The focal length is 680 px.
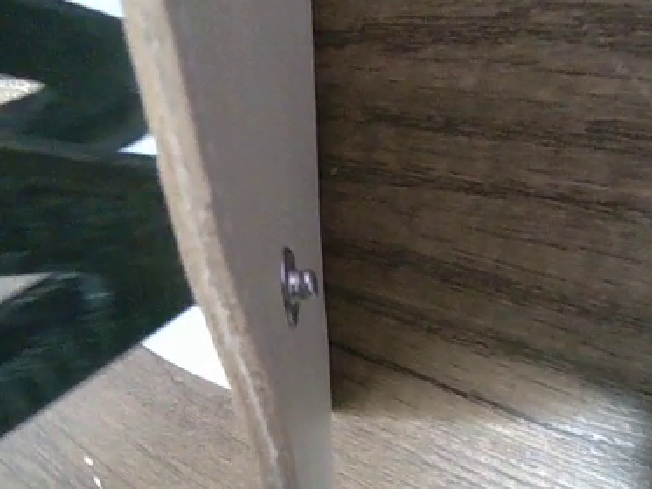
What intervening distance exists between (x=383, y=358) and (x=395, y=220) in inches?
1.10

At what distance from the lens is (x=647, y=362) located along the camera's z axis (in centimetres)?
9.1

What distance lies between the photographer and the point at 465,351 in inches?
4.51

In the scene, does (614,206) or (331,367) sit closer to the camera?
(614,206)

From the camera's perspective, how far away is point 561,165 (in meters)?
0.095

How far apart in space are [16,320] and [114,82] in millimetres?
44

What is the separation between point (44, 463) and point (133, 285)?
25.6 centimetres

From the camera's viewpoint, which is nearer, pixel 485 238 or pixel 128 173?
pixel 128 173

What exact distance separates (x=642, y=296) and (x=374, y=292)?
5.1 centimetres

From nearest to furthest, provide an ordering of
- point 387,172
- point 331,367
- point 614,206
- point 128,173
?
point 128,173
point 614,206
point 387,172
point 331,367

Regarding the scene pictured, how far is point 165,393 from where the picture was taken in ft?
0.647

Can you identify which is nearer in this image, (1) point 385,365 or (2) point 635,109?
(2) point 635,109

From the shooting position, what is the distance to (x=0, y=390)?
0.211 feet

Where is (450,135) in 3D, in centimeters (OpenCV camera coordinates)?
(2.0, -1.7, 10.7)

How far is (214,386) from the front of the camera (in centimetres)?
17.7

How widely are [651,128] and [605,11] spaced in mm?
16

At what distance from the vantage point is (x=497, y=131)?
10.1cm

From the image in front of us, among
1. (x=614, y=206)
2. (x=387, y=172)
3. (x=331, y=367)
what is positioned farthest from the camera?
(x=331, y=367)

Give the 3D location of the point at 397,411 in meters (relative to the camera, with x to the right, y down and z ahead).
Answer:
(0.014, 0.033, 0.130)

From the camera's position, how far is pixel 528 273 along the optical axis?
102mm

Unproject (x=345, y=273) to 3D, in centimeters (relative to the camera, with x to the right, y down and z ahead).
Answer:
(0.4, 0.6, 13.1)

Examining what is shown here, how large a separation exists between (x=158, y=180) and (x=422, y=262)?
0.194 feet

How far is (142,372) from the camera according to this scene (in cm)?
20.4
